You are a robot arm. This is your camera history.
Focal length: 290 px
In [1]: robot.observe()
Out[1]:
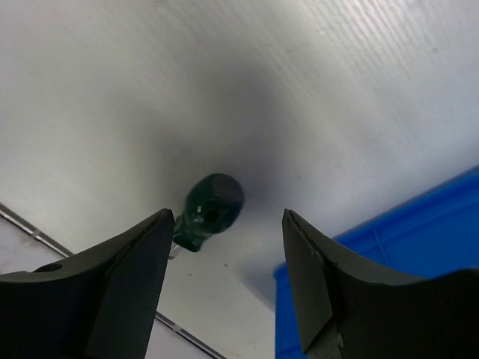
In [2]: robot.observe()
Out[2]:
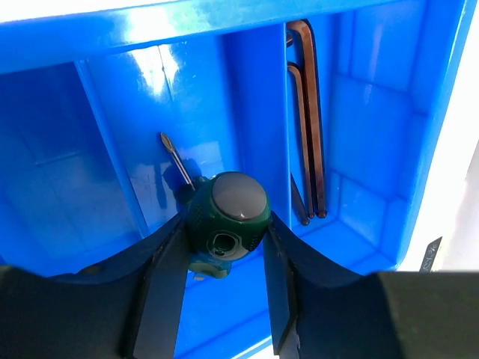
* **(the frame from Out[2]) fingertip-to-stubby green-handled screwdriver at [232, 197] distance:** 1.2 inches
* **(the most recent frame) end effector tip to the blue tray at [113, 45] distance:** 3.6 inches
